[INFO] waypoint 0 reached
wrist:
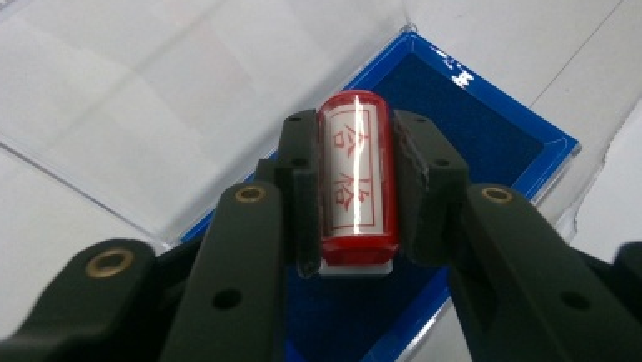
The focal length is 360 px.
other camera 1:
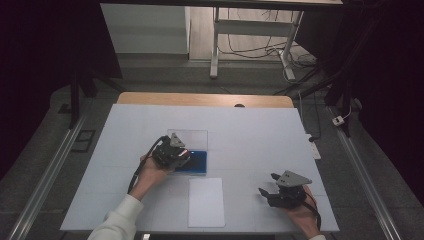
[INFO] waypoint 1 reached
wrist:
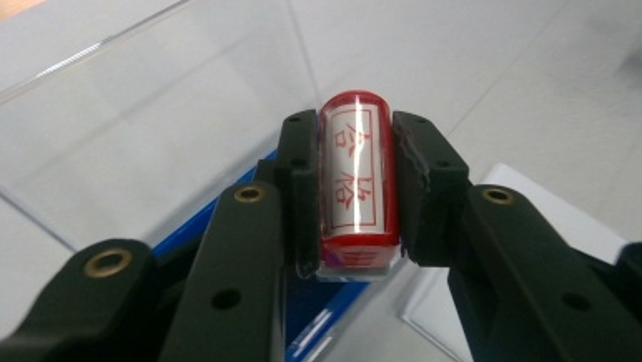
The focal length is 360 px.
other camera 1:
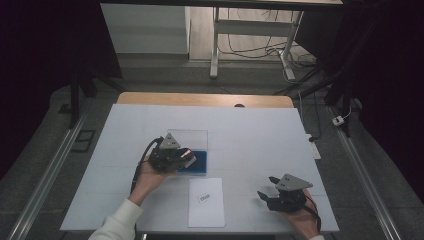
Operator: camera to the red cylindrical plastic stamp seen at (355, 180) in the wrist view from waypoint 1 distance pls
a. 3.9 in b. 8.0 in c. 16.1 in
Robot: a
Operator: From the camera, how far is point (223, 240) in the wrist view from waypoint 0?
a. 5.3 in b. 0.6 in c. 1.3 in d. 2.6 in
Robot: d
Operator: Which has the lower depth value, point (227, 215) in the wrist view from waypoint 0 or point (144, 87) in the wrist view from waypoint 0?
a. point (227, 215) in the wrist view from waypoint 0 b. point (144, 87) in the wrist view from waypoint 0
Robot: a
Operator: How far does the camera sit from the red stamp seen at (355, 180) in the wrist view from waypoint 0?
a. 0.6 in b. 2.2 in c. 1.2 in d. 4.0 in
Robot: d
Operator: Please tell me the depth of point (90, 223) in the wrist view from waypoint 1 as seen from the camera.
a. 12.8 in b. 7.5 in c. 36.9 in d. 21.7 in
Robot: b
